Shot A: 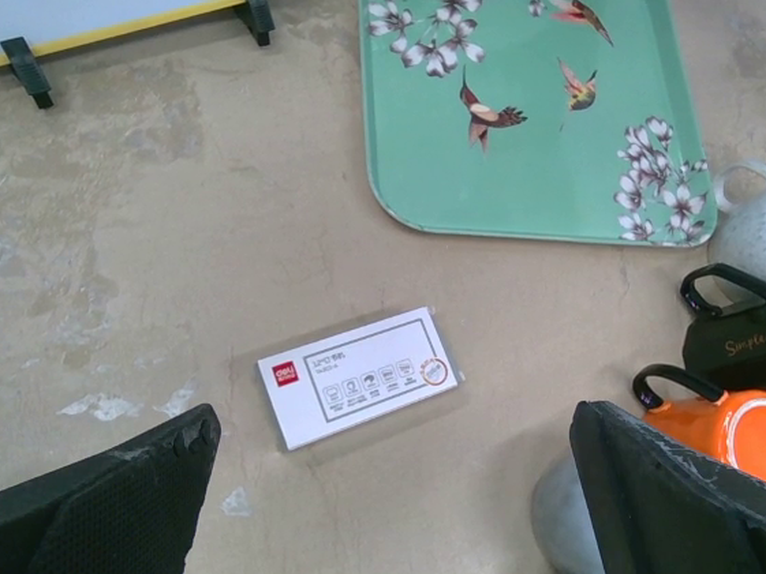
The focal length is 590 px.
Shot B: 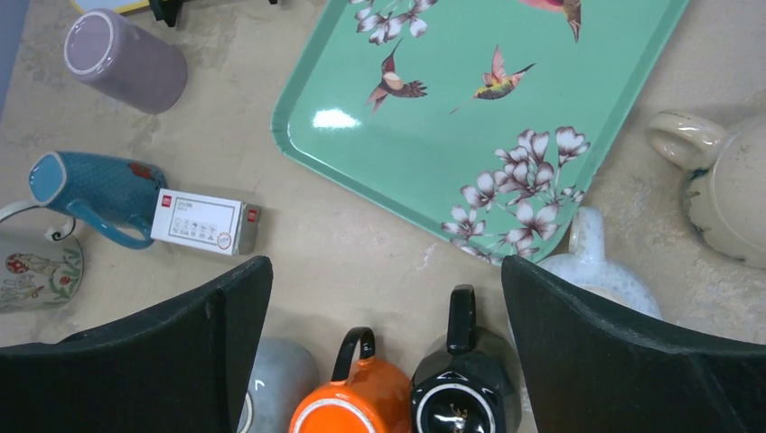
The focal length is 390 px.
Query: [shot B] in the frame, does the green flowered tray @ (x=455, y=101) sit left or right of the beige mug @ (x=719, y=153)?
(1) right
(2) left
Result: (2) left
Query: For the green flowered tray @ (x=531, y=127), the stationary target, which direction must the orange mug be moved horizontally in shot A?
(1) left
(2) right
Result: (1) left
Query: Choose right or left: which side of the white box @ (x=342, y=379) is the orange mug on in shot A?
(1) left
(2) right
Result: (2) right
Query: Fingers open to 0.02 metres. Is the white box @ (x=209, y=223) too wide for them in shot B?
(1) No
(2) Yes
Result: (2) Yes
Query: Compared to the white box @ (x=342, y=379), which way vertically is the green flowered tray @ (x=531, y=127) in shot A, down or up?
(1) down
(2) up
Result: (2) up
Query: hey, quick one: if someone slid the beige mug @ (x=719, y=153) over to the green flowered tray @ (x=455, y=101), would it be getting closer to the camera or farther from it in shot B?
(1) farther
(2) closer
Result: (1) farther
